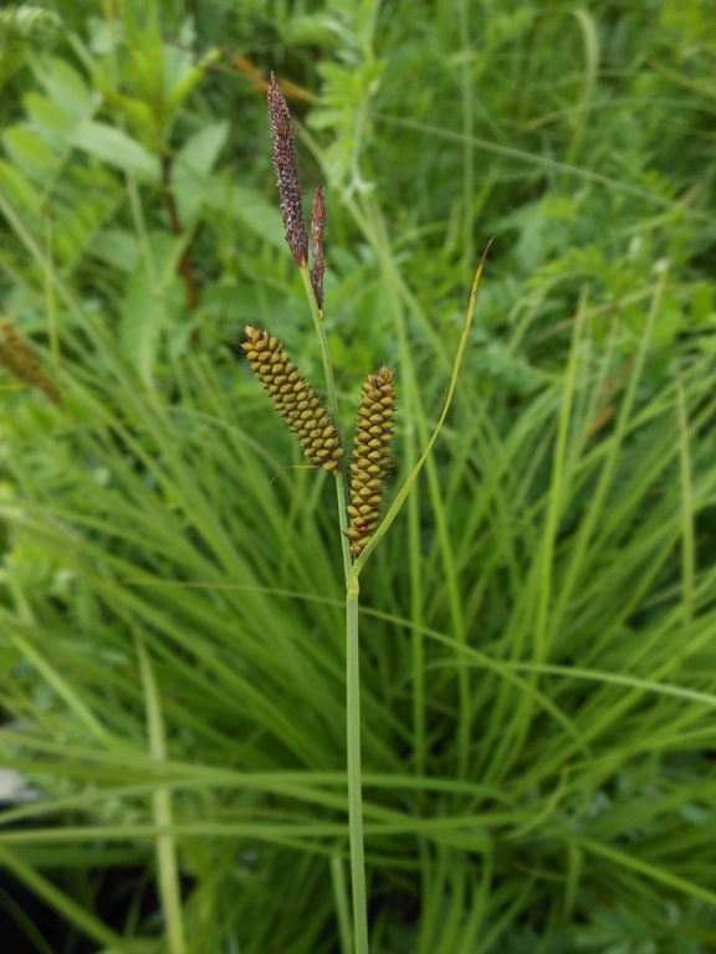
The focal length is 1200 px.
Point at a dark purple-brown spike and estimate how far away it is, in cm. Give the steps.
Position in the image: (287, 173)
Endpoints: (272, 73), (302, 267)
Apparent size = √((302 − 272)² + (267 − 73)²) = 196 px
Real size ≈ 2.5 cm
Depth = focal length × real size / apparent size = 1200 × 2.5 / 196 = 15.3 cm
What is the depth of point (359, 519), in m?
0.158
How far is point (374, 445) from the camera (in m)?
0.152
